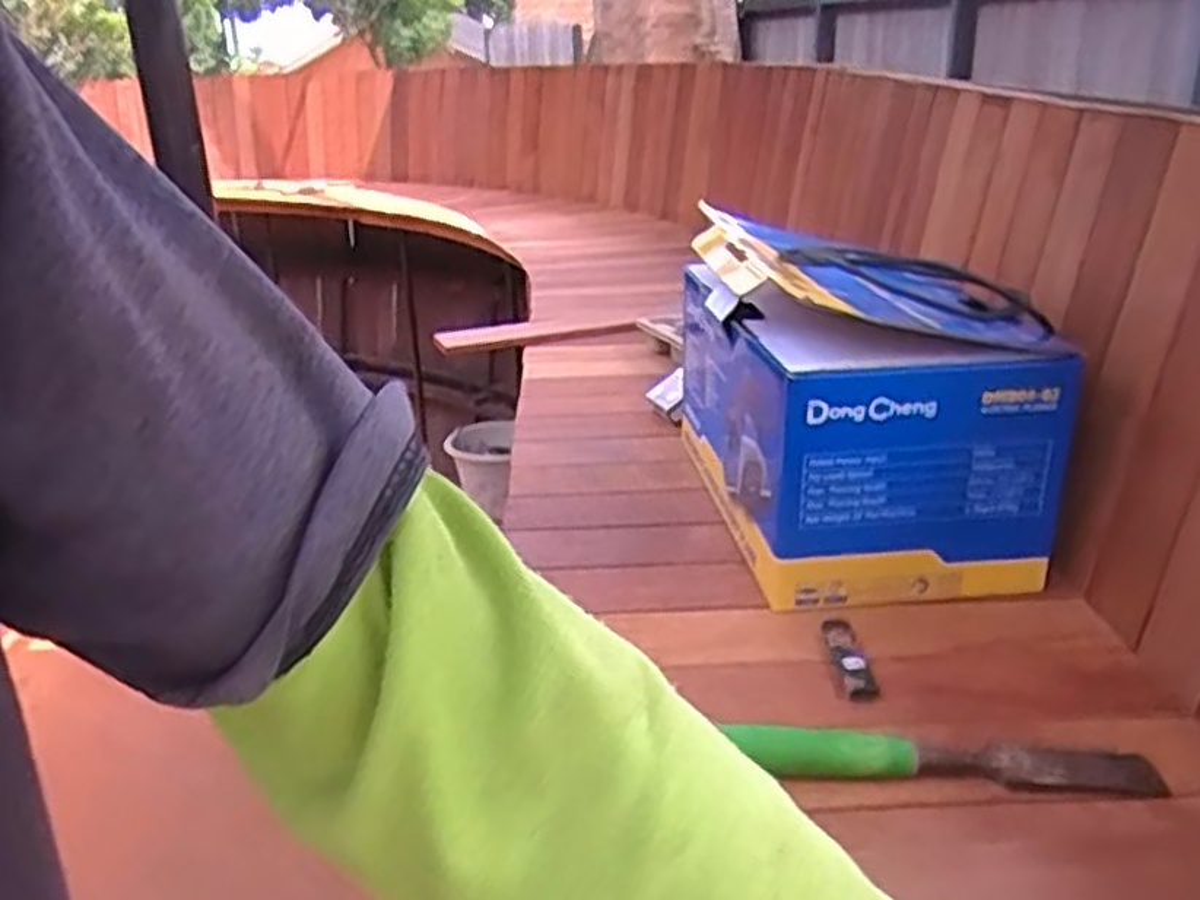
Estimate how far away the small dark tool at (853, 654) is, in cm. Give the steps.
Opposite edges: (832, 617), (865, 700)
True size across the line of sight ≈ 5.8 cm
Size in pixels = √((865 - 832)² + (700 - 617)²) = 89 px
Focal length ≈ 1000 px
Depth = focal length · true size / size in pixels = 1000 · 5.8 / 89 = 65.2 cm
